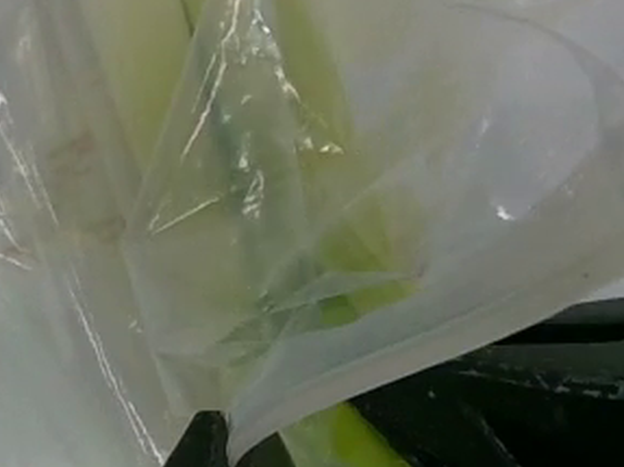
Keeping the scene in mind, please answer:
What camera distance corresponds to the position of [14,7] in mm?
221

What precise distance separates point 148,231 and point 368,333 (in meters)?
0.07

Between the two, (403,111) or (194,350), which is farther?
(403,111)

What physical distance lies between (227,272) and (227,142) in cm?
3.7

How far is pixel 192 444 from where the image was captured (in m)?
0.12

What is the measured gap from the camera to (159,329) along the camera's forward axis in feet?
0.74

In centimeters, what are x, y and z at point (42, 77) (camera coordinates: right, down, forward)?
(-7.1, -4.1, 22.2)

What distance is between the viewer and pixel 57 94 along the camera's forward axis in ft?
0.73

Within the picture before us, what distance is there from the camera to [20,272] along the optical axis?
21.9 centimetres

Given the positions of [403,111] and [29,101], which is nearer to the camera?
[29,101]

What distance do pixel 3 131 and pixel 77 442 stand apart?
8.6 centimetres

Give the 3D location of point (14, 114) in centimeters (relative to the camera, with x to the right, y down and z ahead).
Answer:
(-7.8, -3.1, 21.8)

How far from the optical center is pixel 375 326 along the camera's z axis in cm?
20.2

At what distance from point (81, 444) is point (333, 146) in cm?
11.2

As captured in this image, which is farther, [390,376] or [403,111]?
[403,111]

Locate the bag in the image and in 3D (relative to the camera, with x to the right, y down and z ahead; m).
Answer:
(392, 129), at (0.024, -0.031, 0.269)

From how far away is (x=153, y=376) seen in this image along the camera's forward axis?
0.755 ft

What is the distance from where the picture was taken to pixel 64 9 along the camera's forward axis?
22.7 centimetres
